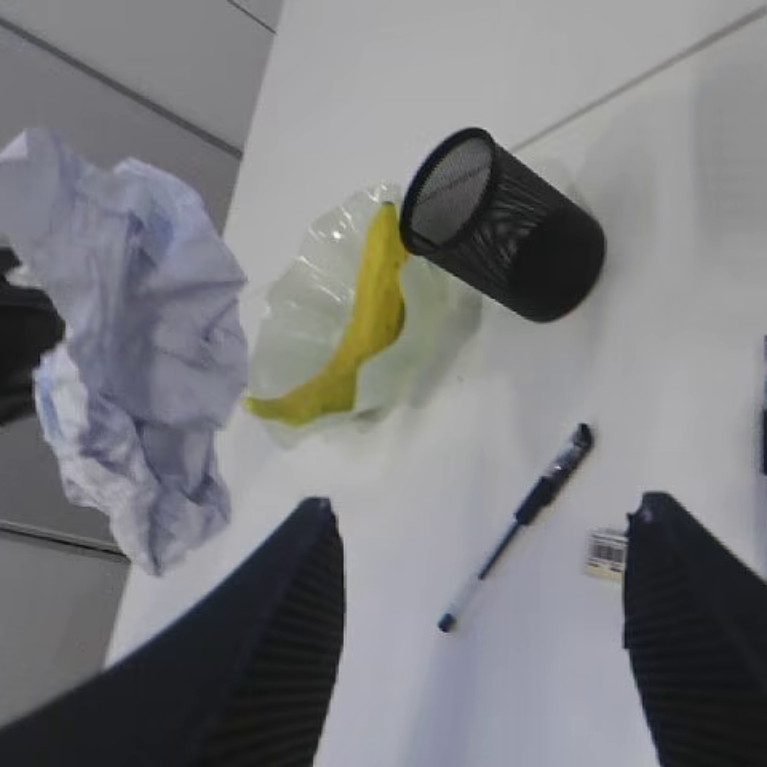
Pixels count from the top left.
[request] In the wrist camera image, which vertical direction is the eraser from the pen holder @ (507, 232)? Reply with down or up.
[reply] down
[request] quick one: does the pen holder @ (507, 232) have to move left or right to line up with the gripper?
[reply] left
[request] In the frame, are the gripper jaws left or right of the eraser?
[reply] left
